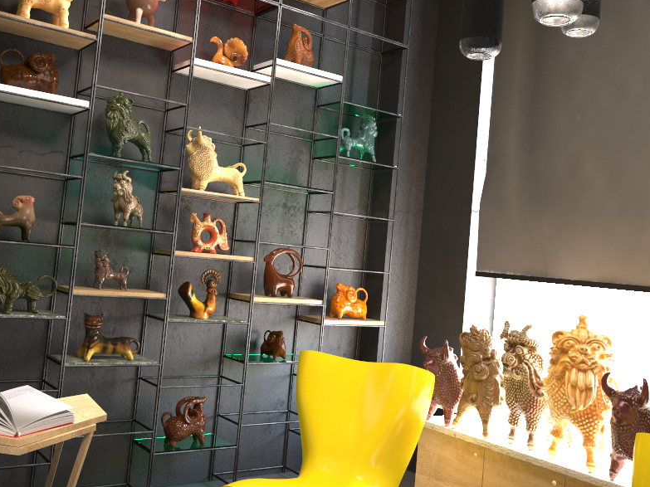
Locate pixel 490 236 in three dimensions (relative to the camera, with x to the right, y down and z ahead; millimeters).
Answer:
(1000, -47, 4451)

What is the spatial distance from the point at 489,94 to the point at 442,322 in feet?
4.88

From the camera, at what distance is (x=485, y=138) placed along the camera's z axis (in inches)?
183

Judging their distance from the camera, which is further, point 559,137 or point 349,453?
point 559,137

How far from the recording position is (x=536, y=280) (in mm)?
4155

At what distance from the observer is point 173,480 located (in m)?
4.13

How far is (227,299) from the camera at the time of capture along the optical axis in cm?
428

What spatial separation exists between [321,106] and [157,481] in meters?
2.40

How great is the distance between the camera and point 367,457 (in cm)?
321

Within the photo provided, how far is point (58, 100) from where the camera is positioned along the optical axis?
342cm

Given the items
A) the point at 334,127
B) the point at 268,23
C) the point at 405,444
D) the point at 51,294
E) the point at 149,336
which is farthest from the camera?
the point at 334,127

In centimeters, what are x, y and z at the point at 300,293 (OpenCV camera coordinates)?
(-15, 31, 459)

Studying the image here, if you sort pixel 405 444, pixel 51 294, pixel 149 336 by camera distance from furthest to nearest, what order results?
pixel 149 336
pixel 51 294
pixel 405 444

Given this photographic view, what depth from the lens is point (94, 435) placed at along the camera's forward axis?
358cm

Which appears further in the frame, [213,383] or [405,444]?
[213,383]

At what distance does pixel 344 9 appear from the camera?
15.5 ft

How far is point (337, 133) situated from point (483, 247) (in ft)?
3.86

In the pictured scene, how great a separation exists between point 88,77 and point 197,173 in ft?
2.45

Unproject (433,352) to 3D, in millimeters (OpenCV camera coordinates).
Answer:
(561, 559, 3819)

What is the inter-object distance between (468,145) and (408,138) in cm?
42

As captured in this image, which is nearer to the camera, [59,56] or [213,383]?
[59,56]

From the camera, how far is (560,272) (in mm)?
4030

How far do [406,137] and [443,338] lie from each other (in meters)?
1.33
